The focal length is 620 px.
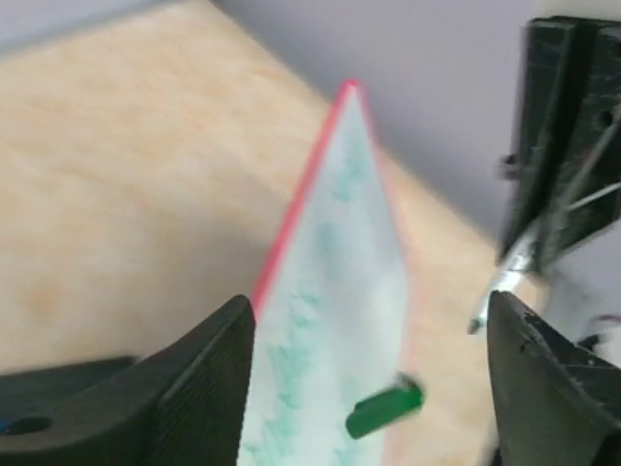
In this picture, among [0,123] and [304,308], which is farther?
[0,123]

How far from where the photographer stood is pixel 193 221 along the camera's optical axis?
0.700 meters

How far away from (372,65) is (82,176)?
492 millimetres

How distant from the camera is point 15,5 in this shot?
0.717 m

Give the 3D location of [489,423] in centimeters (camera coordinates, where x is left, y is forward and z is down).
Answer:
(-21.1, 71.8, 22.4)

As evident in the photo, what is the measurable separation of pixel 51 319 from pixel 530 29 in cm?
46.3

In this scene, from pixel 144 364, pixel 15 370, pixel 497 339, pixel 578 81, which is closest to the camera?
pixel 144 364

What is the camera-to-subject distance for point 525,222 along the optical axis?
0.914 feet

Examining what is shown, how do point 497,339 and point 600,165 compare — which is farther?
point 600,165

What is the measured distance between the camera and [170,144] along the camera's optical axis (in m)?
0.753

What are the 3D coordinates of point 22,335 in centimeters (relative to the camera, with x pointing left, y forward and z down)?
(23.9, 54.5, 8.5)

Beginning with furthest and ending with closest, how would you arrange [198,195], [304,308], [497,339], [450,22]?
1. [450,22]
2. [198,195]
3. [304,308]
4. [497,339]

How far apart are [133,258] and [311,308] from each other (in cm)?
26.3

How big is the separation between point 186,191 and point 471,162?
470 mm

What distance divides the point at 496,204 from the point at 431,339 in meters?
0.323

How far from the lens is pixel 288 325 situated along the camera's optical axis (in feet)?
1.336

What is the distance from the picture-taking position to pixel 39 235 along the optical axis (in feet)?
1.994

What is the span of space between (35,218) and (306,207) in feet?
1.017

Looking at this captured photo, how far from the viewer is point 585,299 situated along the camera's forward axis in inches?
37.73

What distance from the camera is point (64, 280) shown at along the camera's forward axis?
59.3 cm

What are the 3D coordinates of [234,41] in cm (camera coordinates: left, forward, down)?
(11.1, 93.8, -28.5)

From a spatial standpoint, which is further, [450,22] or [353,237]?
[450,22]

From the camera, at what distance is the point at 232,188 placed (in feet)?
2.479
